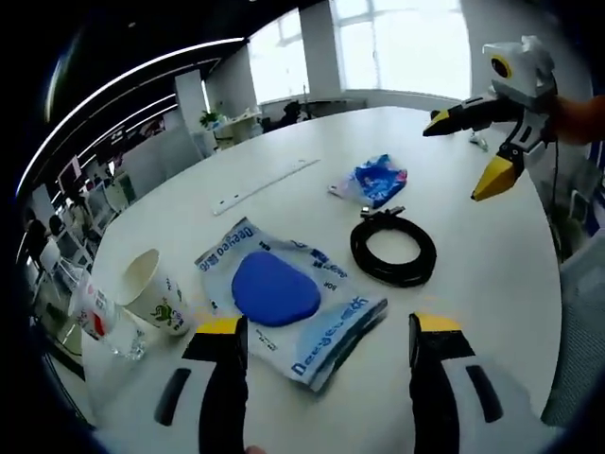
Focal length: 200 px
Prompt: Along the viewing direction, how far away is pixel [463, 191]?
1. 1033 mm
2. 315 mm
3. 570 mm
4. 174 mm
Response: 2

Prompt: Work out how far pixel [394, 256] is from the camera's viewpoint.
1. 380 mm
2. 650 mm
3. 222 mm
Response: 3

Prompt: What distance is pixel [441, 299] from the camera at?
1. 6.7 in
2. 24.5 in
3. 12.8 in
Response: 1

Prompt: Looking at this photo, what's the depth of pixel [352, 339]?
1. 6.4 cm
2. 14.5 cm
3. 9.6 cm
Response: 2

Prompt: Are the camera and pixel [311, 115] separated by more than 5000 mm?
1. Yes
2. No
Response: 2

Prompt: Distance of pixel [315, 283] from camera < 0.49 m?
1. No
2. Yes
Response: 2

